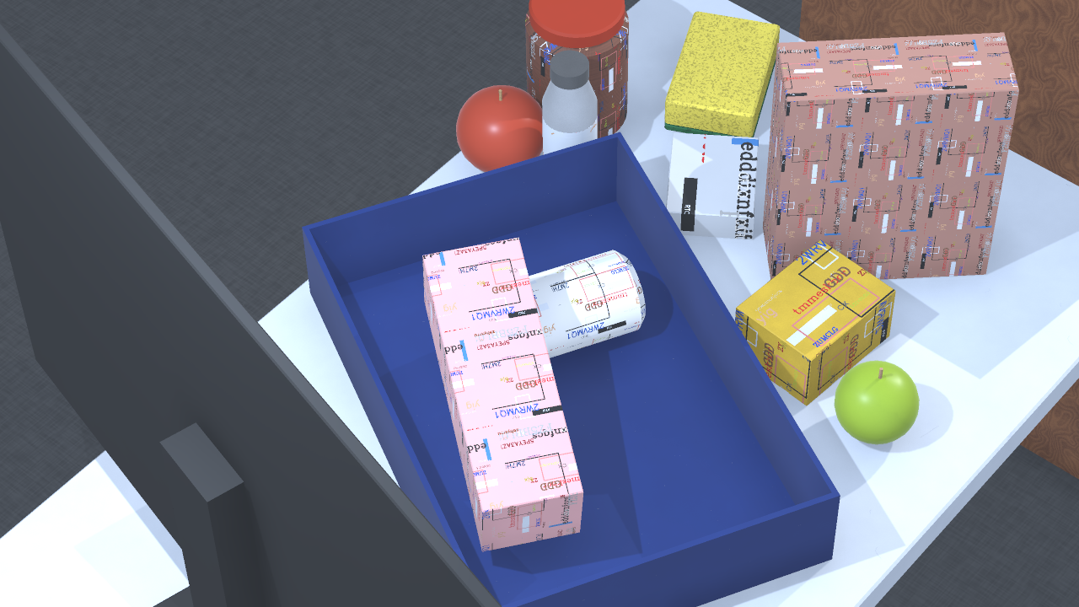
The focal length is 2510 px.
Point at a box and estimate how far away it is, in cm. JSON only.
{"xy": [816, 320], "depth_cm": 184.1}
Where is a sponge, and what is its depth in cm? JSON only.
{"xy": [722, 76], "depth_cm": 204.2}
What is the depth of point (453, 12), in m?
3.097
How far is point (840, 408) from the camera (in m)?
1.810
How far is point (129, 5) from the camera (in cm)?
311.3
